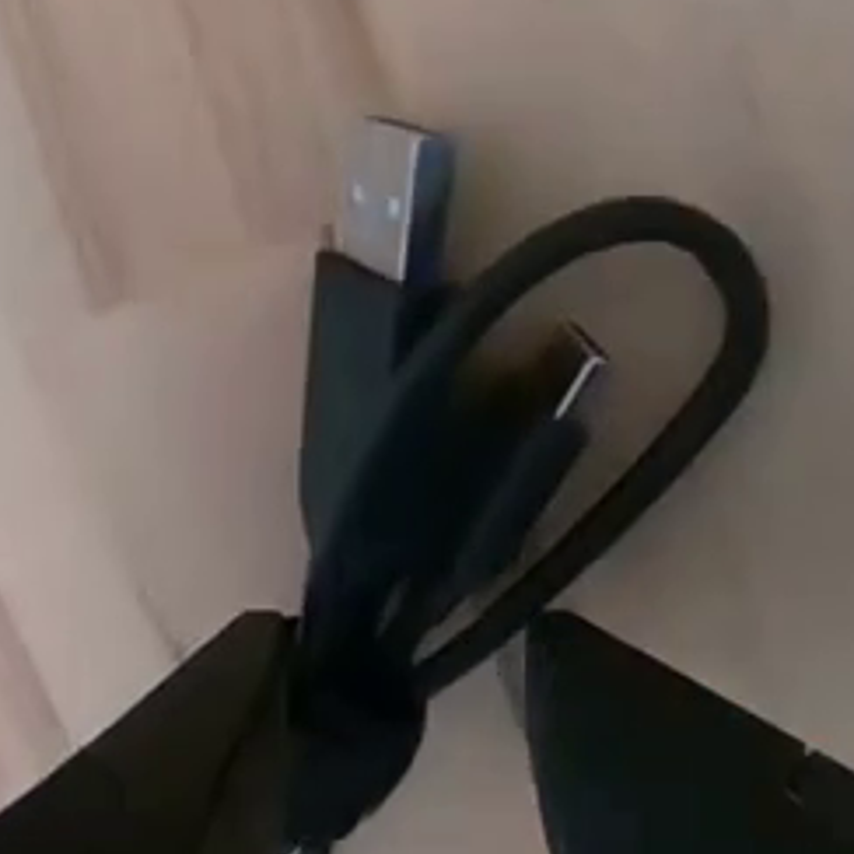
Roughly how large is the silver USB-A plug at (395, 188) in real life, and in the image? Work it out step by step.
Physical span ≈ 1.3 cm
Edges: (384, 276), (404, 123)
Apparent span = √((404 − 384)² + (276 − 123)²) = 154 px
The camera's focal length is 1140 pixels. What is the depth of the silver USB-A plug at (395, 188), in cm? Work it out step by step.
Distance from the camera = focal length × physical span / apparent span = 1140 × 1.3 / 154 = 9.6 cm
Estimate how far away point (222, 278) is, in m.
0.116
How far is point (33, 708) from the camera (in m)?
0.147
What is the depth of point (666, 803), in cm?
7.4
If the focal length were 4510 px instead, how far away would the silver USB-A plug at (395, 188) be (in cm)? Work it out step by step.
Distance from the camera = focal length × physical span / apparent span = 4510 × 1.3 / 154 = 38.1 cm
